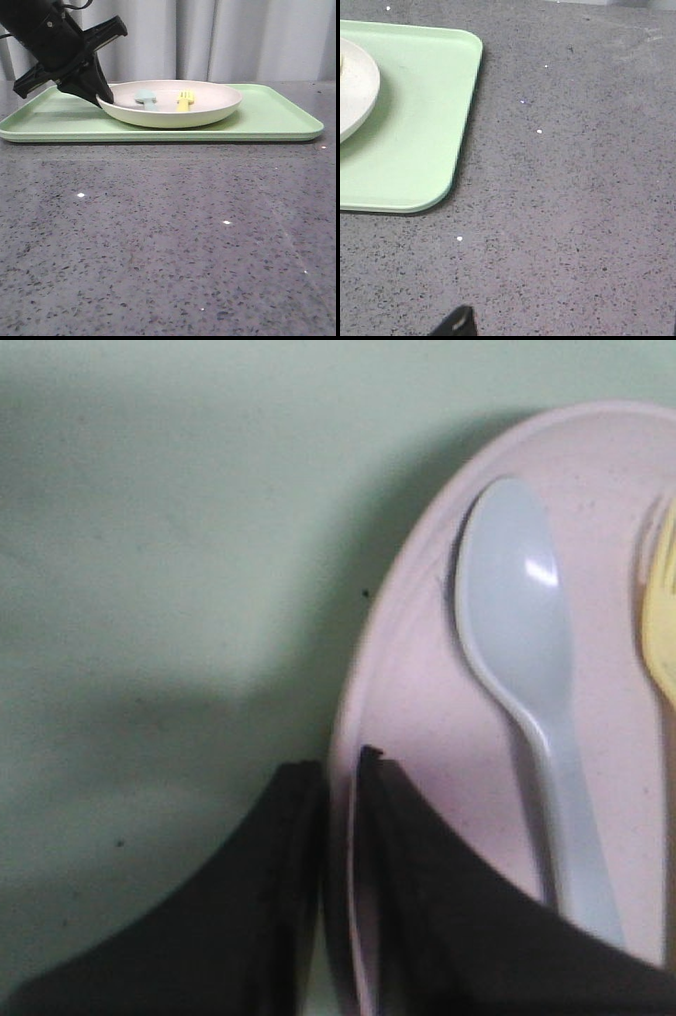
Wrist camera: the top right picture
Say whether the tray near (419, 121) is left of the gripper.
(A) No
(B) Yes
(B) Yes
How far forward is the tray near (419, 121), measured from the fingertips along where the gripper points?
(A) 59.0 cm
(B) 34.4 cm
(B) 34.4 cm
